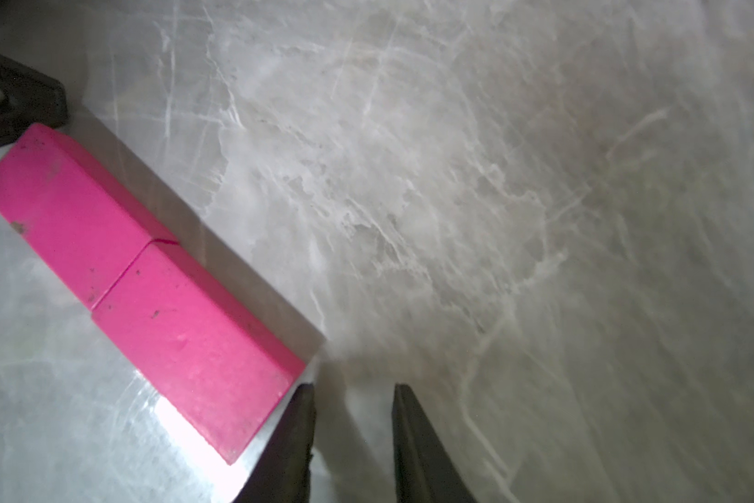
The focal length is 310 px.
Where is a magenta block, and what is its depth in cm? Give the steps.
Location: (207, 354)
Opposite edges: (122, 276), (268, 415)
Span in pixels = √((268 - 122)² + (415 - 276)²) = 202 px
Actual span ≈ 5.9 cm
Distance from the camera = focal length · actual span / span in pixels = 310 · 5.9 / 202 = 9.1 cm
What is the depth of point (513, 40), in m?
0.115
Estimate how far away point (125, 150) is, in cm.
11.8
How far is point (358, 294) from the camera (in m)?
0.105
